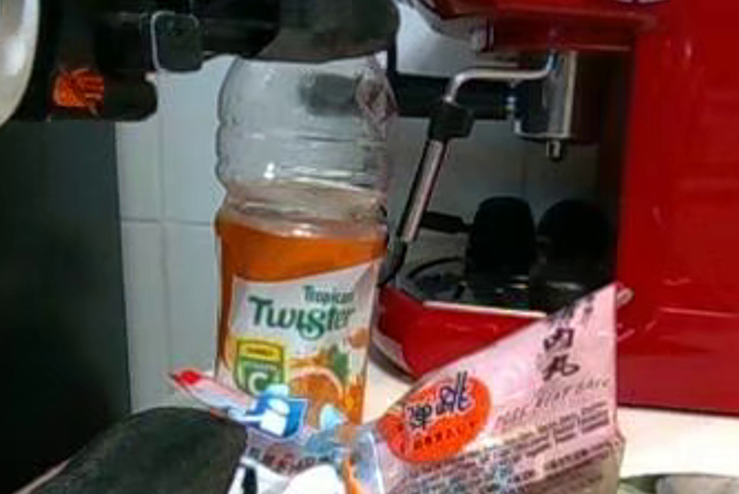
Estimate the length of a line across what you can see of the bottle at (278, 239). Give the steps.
True span ≈ 5.4 cm
Opposite edges: (217, 238), (383, 242)
Span in the image = sqrt((383 - 217)^2 + (242 - 238)^2) = 166 px
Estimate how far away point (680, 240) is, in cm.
42.9
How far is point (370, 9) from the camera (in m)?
0.249
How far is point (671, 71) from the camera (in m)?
0.410
